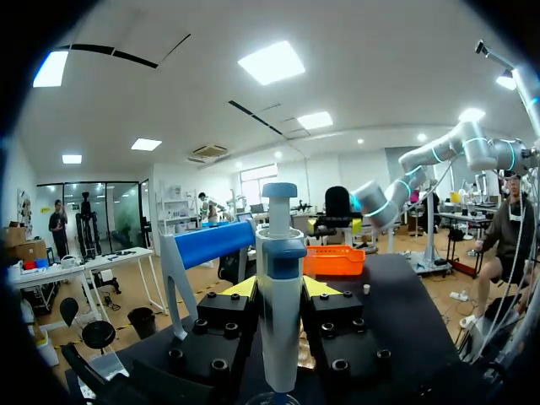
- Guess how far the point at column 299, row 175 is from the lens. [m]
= 5.69
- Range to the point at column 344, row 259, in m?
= 0.64
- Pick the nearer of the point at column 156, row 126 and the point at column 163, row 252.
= point at column 163, row 252
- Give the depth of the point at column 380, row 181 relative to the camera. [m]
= 4.73
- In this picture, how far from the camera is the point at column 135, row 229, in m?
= 4.45
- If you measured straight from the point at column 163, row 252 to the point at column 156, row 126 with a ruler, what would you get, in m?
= 3.19
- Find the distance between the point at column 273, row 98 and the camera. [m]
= 2.29
